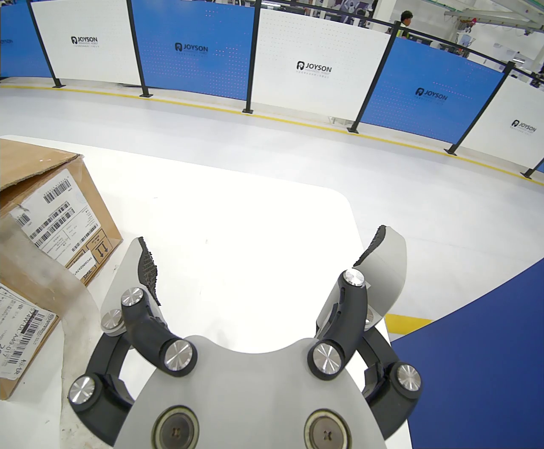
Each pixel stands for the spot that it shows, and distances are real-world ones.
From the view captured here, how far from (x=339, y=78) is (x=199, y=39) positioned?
164.4 centimetres

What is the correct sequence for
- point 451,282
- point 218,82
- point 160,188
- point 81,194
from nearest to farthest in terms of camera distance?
point 81,194, point 160,188, point 451,282, point 218,82

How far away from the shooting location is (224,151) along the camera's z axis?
1.903 meters

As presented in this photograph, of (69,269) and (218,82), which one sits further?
(218,82)

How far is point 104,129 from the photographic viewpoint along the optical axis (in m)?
1.942

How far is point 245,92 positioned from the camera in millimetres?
2519

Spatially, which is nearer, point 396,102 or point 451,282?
point 451,282

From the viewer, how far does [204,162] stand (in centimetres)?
175.0

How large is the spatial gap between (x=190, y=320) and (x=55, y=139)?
7.760ft

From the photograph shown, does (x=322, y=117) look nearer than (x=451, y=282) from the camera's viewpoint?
No

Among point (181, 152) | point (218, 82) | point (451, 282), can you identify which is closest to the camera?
point (451, 282)

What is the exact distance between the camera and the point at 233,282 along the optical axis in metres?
0.335

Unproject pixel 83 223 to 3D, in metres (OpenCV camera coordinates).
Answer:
(-0.228, -0.002, 0.278)

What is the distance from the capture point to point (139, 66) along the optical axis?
246.5 centimetres

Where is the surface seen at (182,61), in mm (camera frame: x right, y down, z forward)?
(-855, -1941, 2372)

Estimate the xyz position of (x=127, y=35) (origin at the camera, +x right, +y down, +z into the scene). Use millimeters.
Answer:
(-1444, -2194, 2234)

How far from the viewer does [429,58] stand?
1.952 metres

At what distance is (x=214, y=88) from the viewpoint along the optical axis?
2540 millimetres

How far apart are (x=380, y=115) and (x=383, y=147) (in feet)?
1.355

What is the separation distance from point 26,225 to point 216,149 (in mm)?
1856

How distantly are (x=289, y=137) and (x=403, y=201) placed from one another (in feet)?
4.393

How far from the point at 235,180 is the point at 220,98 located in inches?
111.22

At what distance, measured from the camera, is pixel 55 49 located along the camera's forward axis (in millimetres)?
2386
